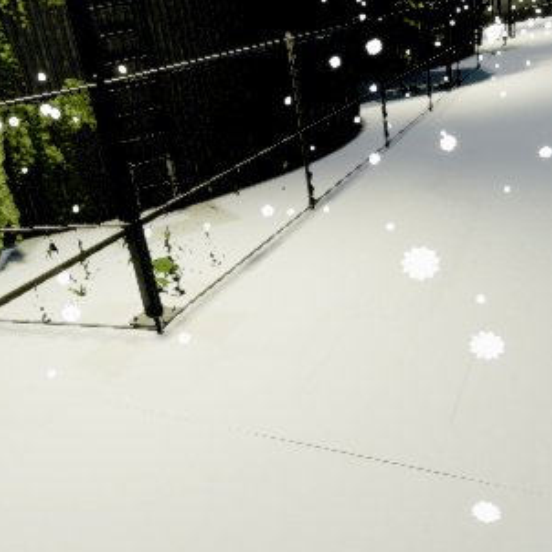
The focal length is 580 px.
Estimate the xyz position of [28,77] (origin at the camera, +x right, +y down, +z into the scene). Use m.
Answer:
(-4.93, -3.92, 10.93)

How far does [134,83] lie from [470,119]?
9955 mm

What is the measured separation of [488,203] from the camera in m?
10.3

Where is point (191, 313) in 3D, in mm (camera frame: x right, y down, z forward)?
(-1158, 493, 7633)

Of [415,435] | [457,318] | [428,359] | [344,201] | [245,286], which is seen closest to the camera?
[415,435]

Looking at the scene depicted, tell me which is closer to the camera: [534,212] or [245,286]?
[245,286]

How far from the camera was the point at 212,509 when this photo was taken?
4.54 metres

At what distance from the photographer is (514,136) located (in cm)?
1450

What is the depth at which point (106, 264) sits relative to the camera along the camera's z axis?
10.1 m

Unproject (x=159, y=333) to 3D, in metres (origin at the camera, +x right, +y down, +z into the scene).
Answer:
(-1.48, 0.72, 7.19)

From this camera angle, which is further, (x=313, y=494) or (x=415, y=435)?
(x=415, y=435)

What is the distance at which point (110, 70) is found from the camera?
11.4m

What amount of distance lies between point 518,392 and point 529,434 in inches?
23.2

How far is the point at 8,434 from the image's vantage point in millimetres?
5807

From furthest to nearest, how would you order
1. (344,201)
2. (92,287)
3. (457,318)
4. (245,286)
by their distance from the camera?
(344,201) → (92,287) → (245,286) → (457,318)

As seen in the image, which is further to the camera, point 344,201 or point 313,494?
point 344,201

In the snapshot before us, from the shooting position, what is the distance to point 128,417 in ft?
19.1

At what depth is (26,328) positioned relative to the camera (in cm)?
800

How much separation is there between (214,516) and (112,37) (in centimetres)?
983

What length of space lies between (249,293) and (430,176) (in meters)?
5.94

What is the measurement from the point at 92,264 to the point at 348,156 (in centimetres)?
752

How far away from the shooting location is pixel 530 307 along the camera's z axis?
22.4 feet

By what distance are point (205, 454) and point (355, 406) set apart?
144cm
